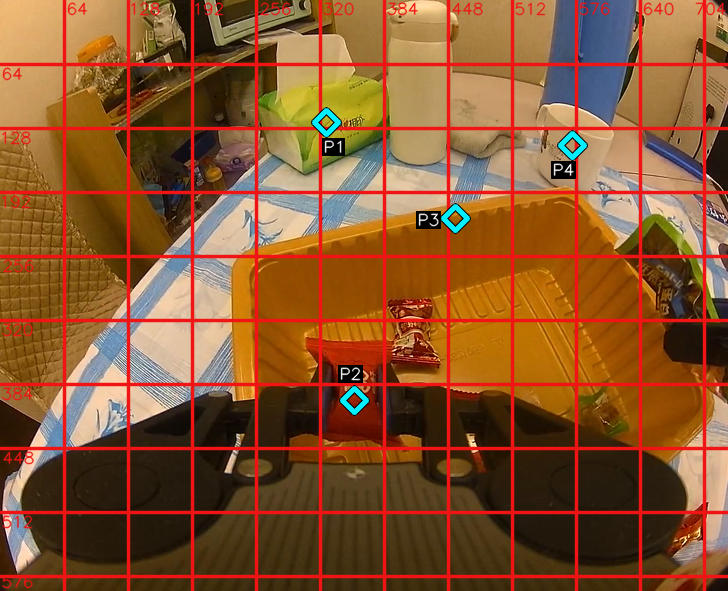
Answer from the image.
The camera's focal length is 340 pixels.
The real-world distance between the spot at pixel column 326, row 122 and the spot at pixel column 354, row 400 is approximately 12 inches.
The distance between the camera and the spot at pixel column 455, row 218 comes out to 9 inches.
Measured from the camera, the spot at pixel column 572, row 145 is 11 inches away.
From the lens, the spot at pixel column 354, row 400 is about 6 inches away.
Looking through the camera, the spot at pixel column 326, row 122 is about 13 inches away.
